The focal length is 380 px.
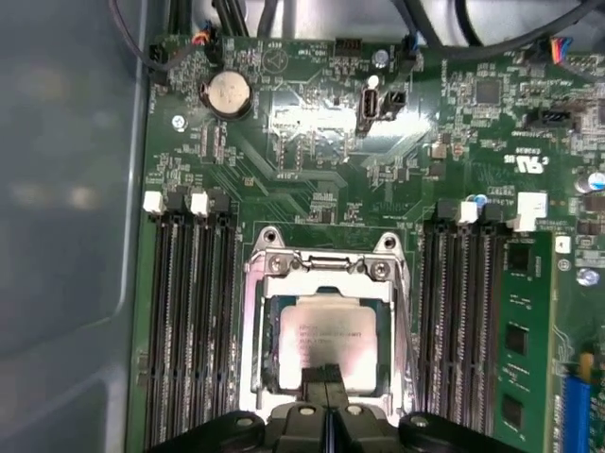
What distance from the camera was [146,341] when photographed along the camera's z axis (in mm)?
173

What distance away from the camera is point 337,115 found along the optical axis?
0.583 feet

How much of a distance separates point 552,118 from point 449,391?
0.436 feet

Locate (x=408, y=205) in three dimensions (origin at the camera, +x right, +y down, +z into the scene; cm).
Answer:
(5.1, -1.2, 17.6)

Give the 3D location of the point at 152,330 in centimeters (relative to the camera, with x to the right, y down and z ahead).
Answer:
(-6.8, 4.7, 17.3)

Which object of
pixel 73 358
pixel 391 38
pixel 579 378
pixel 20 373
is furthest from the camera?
pixel 391 38

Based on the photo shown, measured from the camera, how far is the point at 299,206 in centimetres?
17.7

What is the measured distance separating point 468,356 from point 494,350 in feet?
0.04

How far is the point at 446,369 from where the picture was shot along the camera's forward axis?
17.0 centimetres

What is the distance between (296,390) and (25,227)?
120 mm

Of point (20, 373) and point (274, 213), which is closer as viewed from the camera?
point (20, 373)

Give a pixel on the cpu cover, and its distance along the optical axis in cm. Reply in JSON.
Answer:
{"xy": [258, 321], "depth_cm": 17.2}

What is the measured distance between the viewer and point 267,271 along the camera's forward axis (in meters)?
0.17

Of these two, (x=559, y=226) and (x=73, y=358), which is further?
(x=559, y=226)

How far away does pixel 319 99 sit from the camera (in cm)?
17.8

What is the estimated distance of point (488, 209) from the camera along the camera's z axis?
0.16 meters

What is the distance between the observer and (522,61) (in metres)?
0.18

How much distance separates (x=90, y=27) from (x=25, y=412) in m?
0.13
